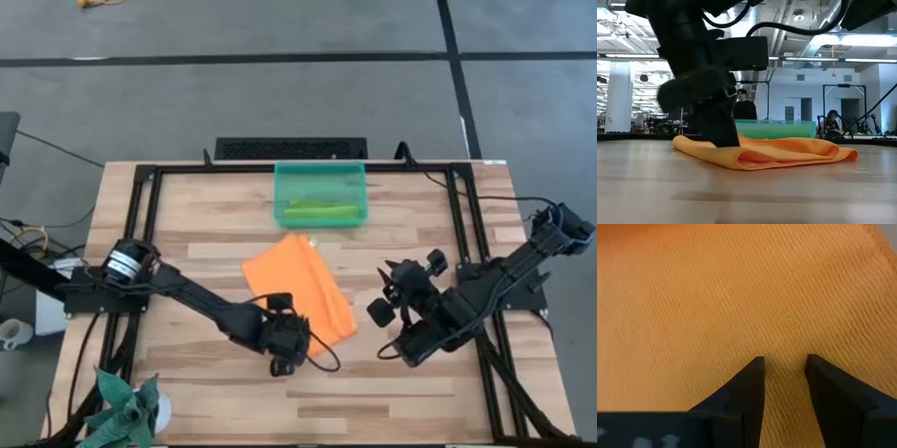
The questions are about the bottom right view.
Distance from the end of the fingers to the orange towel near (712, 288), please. Close to 6 cm.
